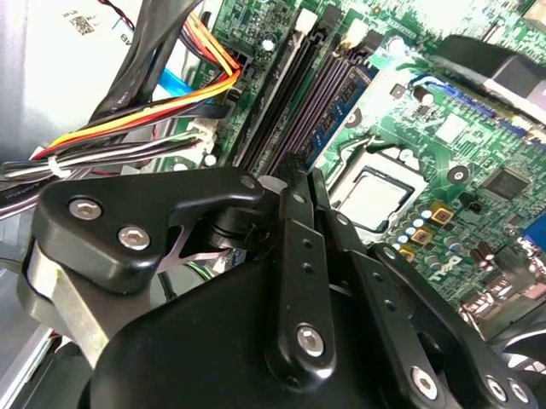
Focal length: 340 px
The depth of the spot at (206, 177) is 11cm.
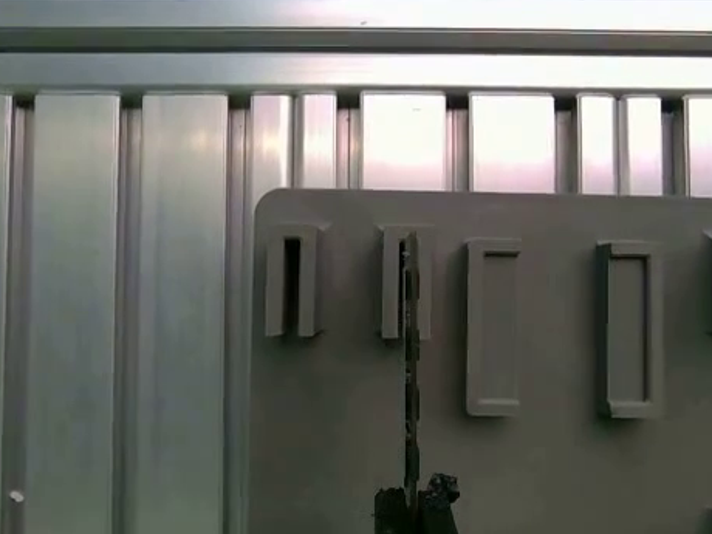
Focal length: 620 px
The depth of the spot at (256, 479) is 21cm.
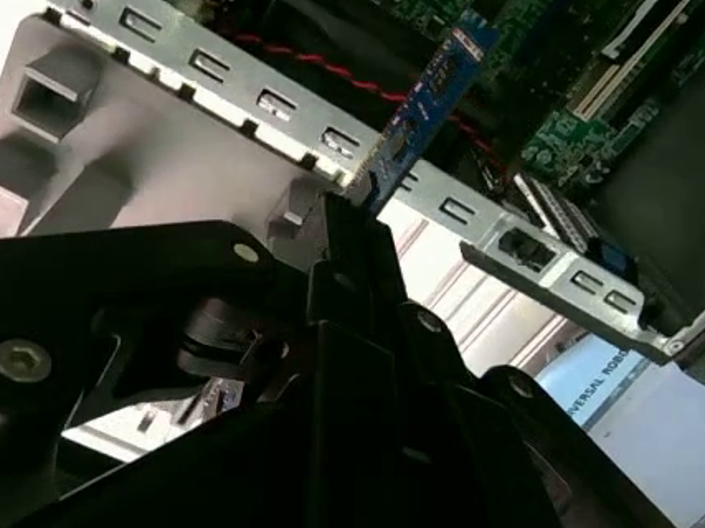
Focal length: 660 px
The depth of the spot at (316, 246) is 14cm.
